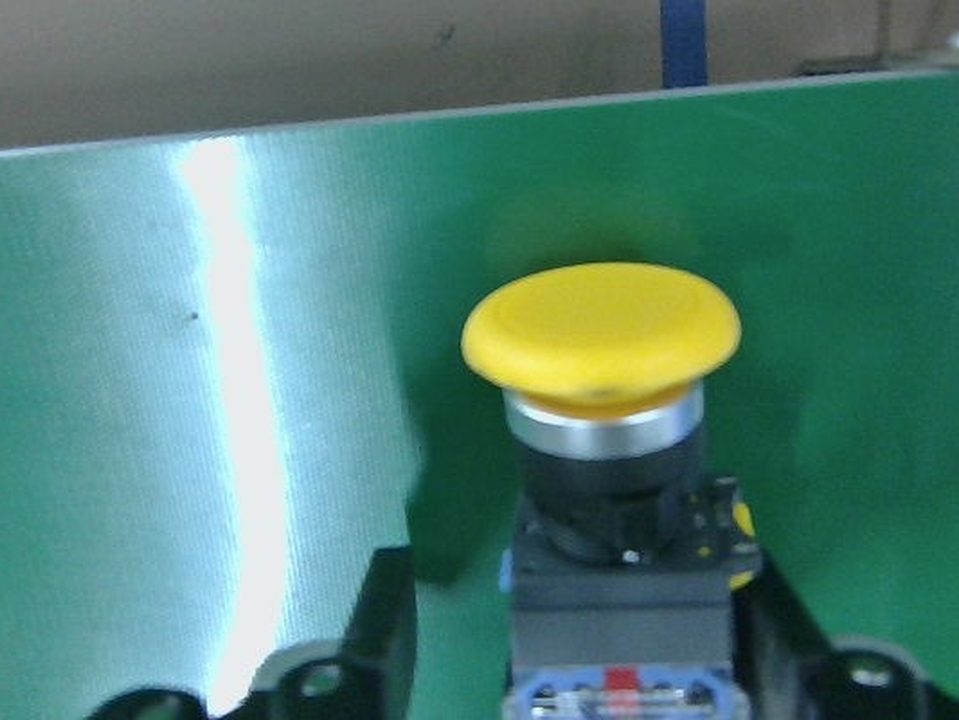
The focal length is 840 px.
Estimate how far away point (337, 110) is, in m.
0.207
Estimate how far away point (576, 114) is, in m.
0.134
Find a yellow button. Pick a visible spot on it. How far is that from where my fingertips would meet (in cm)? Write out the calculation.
Where the fingertips would meet: pixel (565, 589), depth ≈ 16.0 cm
Yellow button: pixel (585, 337), depth ≈ 11.6 cm
Ahead = object depth - fingertip depth = 11.6 - 16.0 = -4.4 cm
Right of the fingertips ≈ 0.0 cm
Down from the fingertips ≈ -5.1 cm
Distance = √(ahead² + right² + down²) = √((-4.4)² + 0.0² + (-5.1)²) = 6.7 cm
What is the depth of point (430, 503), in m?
0.154
